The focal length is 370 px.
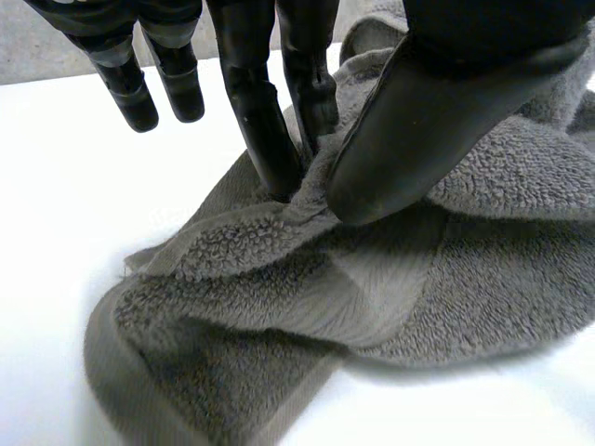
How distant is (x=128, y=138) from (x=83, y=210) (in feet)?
0.427

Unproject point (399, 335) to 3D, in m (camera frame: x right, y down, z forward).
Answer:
(0.046, 0.050, 0.166)

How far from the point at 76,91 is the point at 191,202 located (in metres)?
0.357

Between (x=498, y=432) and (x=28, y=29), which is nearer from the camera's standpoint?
(x=498, y=432)

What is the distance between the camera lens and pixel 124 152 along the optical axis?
1.314 ft

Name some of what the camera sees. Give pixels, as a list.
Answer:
- towel [483,280]

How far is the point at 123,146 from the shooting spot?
0.411 metres

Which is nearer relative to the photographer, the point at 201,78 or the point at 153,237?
the point at 153,237

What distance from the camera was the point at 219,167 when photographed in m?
0.381

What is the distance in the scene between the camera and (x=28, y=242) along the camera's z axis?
0.297 meters

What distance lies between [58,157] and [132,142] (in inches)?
3.03

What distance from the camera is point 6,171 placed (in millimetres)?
368

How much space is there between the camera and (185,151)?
1.328 feet

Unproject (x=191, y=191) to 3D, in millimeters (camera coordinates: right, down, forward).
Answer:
(-102, -33, 349)

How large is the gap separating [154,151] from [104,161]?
0.170ft

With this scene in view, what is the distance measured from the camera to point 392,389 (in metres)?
0.204

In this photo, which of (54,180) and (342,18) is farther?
(342,18)

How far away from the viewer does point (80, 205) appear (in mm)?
332
